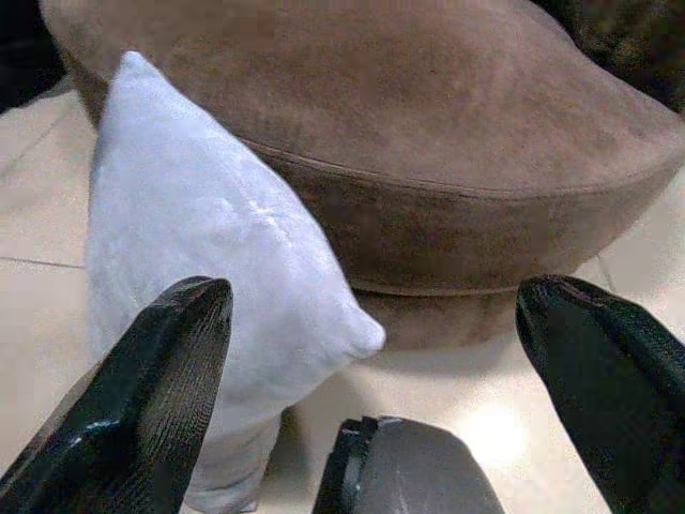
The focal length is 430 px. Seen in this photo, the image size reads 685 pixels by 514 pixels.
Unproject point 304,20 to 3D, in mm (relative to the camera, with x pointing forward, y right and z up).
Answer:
(389, -33, 208)

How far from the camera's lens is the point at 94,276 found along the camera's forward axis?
318 millimetres

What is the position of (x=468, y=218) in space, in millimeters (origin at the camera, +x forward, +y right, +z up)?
(368, 107, 29)

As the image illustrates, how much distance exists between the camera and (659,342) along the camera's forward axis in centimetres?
6.6

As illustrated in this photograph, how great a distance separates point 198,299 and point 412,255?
33.3cm

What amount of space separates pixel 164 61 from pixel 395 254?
0.865 feet

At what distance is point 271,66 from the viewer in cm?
35.7

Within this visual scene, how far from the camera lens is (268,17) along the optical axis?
0.389 metres

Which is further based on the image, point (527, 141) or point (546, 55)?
point (546, 55)

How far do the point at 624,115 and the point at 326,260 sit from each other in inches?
12.77

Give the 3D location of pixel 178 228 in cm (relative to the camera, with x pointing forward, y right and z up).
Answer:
(26.2, -9.9, 1.5)

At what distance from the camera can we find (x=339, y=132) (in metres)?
0.339

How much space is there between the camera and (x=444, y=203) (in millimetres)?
357

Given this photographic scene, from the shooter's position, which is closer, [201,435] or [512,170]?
[201,435]

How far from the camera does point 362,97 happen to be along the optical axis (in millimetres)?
345

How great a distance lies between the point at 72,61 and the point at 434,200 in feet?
1.294

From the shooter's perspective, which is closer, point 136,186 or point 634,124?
point 136,186

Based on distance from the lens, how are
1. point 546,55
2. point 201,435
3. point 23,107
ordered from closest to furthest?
point 201,435 < point 546,55 < point 23,107

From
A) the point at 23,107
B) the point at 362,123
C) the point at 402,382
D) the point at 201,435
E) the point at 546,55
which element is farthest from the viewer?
the point at 23,107

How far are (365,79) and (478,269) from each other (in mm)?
207

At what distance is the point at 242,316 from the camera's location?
0.802ft

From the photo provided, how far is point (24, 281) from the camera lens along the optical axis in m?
0.668

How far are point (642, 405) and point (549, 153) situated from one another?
33.0 cm
